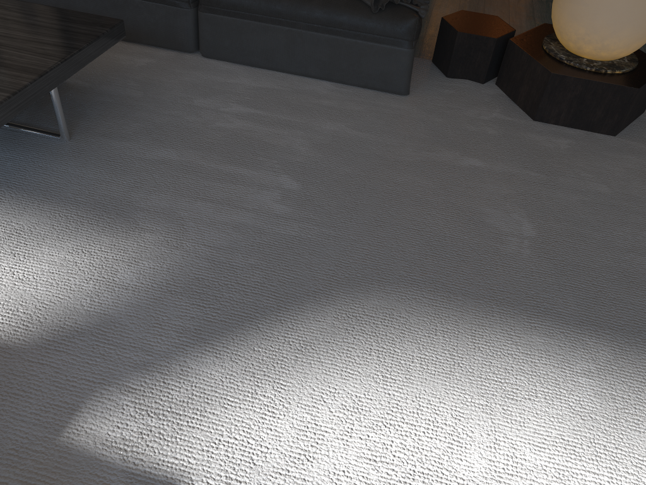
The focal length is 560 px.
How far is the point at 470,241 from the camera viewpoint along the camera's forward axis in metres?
1.86

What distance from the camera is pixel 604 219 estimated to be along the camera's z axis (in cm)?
201

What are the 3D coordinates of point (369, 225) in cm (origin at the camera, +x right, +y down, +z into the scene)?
(16, -6, 188)

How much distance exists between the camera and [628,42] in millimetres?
2326

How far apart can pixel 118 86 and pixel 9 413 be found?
160 cm

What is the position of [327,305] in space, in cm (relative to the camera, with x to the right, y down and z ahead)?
(1, 18, 160)

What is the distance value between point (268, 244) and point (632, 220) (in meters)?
1.32

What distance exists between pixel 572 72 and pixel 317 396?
185 cm

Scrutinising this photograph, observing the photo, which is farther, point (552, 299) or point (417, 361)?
point (552, 299)

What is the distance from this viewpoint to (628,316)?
5.47ft

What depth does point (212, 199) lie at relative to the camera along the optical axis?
192 centimetres

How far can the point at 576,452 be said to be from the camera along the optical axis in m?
1.32

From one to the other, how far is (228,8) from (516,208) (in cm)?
155

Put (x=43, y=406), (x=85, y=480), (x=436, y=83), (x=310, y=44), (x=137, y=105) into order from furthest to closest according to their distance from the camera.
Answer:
1. (x=436, y=83)
2. (x=310, y=44)
3. (x=137, y=105)
4. (x=43, y=406)
5. (x=85, y=480)

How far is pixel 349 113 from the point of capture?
2.44 m

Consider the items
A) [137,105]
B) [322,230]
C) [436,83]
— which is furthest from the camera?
[436,83]

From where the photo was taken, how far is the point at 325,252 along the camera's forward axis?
5.80ft

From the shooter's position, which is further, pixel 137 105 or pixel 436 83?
pixel 436 83

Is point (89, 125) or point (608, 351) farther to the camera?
point (89, 125)

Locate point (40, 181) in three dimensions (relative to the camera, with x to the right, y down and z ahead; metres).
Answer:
(-0.96, -0.21, 1.90)

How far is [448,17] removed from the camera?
277 cm

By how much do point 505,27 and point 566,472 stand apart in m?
2.17

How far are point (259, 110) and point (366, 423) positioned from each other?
1493 millimetres
